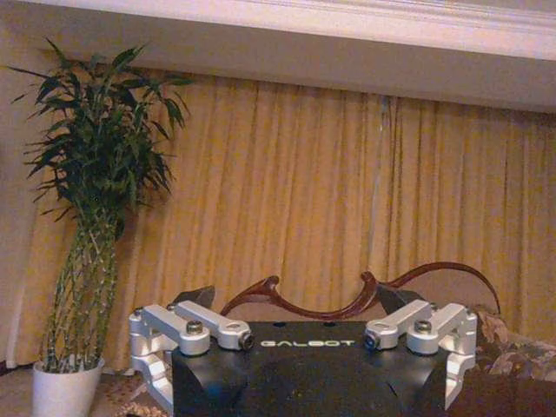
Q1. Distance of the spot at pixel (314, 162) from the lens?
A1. ~8.7 ft

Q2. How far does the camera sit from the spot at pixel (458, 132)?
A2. ~8.9 ft

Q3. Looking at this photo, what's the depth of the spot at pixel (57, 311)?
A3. ~5.8 ft

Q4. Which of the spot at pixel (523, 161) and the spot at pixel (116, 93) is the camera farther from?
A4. the spot at pixel (523, 161)

